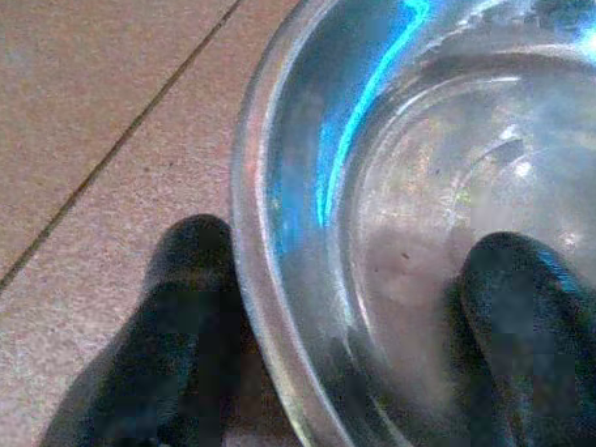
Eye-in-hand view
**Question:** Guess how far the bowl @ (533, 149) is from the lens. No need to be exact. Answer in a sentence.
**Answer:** The bowl @ (533, 149) sits 0.13 m from the camera.

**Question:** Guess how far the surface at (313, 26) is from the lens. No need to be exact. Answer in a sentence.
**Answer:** The surface at (313, 26) sits 0.10 m from the camera.

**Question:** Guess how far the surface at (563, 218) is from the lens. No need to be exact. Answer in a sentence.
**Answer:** The surface at (563, 218) sits 0.12 m from the camera.

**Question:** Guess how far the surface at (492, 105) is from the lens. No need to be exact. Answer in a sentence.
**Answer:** The surface at (492, 105) sits 0.14 m from the camera.

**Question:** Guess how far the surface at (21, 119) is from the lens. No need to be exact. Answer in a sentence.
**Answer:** The surface at (21, 119) sits 0.13 m from the camera.

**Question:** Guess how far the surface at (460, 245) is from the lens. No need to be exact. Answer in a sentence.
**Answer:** The surface at (460, 245) sits 0.11 m from the camera.

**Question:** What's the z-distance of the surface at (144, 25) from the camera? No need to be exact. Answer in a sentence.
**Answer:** Relative to the camera, the surface at (144, 25) sits at a depth of 0.16 m.

